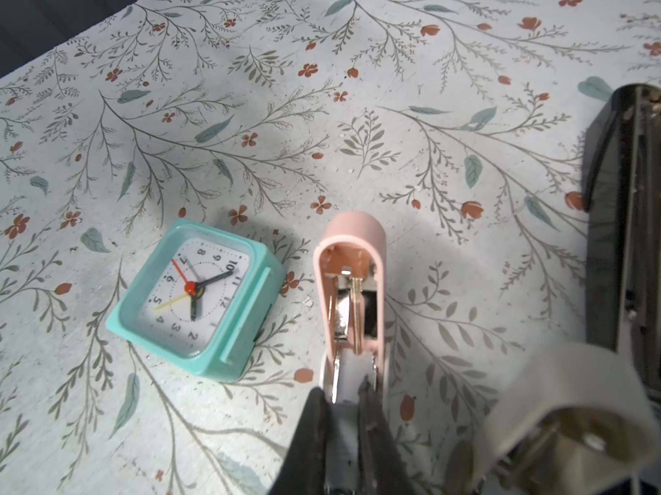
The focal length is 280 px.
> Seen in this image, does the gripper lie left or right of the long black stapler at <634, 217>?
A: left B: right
A
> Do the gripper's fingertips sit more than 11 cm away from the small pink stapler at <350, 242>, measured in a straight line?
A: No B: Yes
A
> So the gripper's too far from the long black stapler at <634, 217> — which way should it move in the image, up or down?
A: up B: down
A
